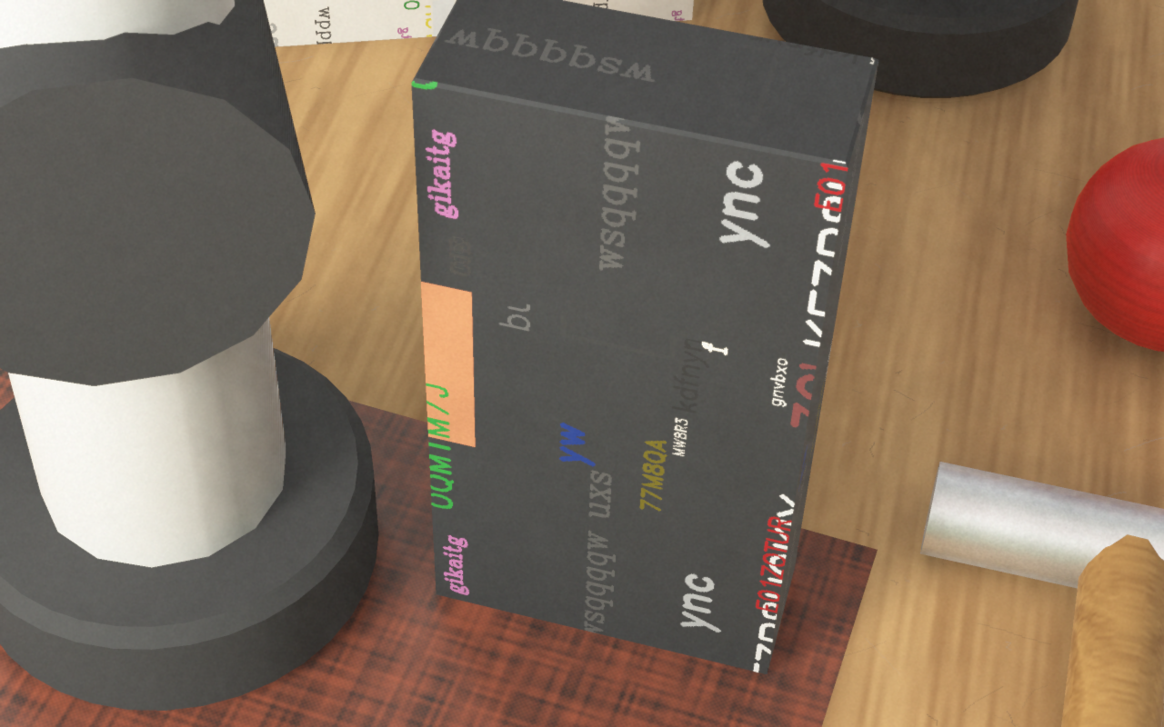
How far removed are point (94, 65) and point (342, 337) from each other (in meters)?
0.24

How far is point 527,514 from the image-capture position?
19.98 inches

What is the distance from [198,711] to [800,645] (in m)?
0.16

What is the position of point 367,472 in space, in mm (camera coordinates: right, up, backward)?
(-58, -29, -532)

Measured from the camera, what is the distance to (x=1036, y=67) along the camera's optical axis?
0.70 m

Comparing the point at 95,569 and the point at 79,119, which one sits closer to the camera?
the point at 79,119

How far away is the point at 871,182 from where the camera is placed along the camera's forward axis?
0.67 meters

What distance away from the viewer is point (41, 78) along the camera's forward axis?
0.38m

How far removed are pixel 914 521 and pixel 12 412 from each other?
0.26 m

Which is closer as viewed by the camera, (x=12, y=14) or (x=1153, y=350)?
(x=12, y=14)

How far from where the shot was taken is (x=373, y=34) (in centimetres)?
71.4

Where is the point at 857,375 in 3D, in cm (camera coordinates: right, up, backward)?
(8.5, -0.4, -60.6)

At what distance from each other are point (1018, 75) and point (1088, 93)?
0.03 metres

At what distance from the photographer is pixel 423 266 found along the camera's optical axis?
0.45m

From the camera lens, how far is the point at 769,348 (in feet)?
1.45

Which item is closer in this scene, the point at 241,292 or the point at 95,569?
the point at 241,292

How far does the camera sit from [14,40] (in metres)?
0.39
